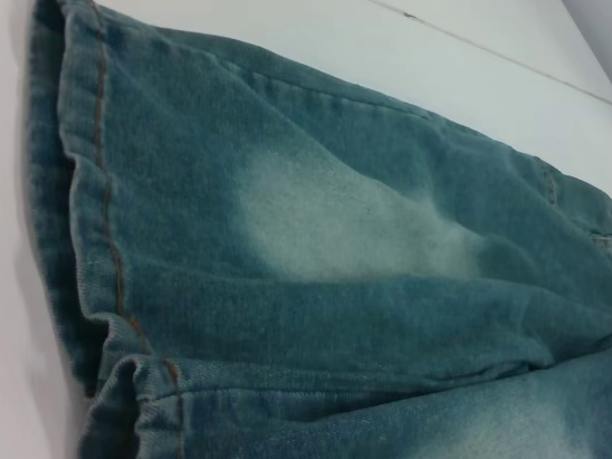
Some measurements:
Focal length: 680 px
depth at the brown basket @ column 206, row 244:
no brown basket visible
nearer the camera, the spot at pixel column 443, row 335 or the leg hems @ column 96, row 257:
the leg hems @ column 96, row 257
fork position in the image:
not visible
